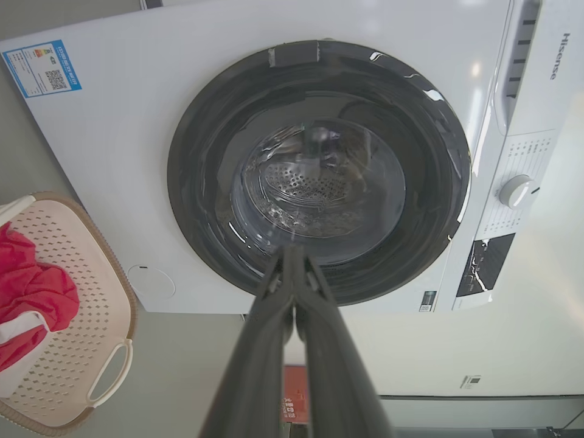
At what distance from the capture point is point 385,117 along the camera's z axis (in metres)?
0.45

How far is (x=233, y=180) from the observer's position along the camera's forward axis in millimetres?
544

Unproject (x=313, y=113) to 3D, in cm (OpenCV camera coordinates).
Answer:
(3.3, -16.6, 47.6)

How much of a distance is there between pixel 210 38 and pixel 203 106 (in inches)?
3.63

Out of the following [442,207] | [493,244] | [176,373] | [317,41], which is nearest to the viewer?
[317,41]

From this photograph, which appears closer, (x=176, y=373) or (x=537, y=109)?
(x=537, y=109)

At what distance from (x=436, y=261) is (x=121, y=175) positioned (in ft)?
2.12

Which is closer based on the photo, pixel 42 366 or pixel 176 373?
pixel 42 366

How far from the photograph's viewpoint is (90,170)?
0.55 meters

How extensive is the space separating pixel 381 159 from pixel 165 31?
0.39 meters

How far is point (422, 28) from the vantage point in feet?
1.31

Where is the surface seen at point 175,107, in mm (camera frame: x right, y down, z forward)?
(-184, -176, 476)

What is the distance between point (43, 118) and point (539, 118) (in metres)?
0.82

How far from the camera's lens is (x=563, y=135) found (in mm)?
550

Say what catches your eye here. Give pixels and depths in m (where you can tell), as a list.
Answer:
- washing machine (108,182): 0.561 m
- brand name Hisense (558,56): 0.420 m
- blue label (41,69): 0.464 m
- red sign (295,395)

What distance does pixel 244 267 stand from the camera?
63.1cm

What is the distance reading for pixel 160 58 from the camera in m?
0.44

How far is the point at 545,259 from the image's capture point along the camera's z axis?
0.73 metres
